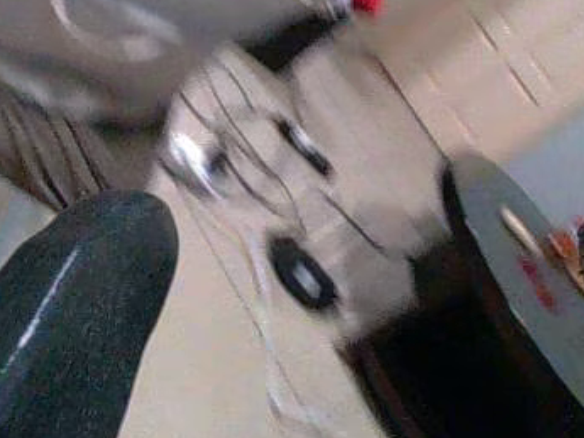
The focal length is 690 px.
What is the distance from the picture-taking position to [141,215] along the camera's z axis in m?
0.092

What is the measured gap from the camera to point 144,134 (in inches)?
28.04

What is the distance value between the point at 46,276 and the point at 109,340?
0.044 feet

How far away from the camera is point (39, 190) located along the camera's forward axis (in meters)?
0.612

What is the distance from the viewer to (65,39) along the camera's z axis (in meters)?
0.548

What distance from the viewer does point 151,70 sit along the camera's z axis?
620 mm

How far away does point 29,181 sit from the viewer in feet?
1.988

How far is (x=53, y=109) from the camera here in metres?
0.621

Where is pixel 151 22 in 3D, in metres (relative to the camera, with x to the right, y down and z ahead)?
(-0.115, -0.161, 0.558)

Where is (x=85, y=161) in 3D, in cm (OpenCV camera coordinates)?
(-18.6, -5.2, 62.8)

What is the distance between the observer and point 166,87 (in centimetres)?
67.7

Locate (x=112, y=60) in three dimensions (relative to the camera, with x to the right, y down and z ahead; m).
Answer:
(-0.152, -0.135, 0.582)

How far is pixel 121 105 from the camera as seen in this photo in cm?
66.9
